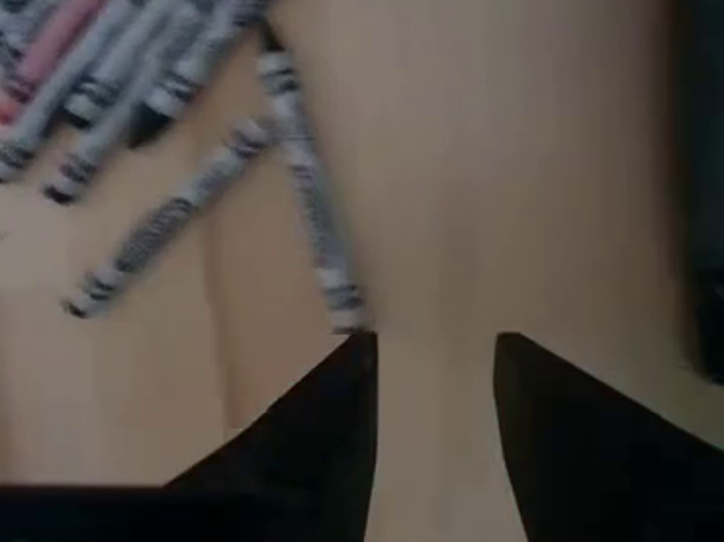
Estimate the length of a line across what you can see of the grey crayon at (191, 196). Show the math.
Actual size: about 8.0 cm
Edge pixels: (74, 314), (263, 124)
Apparent size = sqrt((263 - 74)^2 + (314 - 124)^2) = 268 px
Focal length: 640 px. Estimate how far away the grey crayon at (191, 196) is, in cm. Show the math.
Distance = focal length * actual size / apparent size = 640 * 8.0 / 268 = 19.1 cm
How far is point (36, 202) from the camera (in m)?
0.19
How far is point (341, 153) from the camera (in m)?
0.17
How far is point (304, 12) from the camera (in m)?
0.17
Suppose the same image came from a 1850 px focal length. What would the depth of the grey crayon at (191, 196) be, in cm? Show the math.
Distance = focal length * actual size / apparent size = 1850 * 8.0 / 268 = 55.2 cm
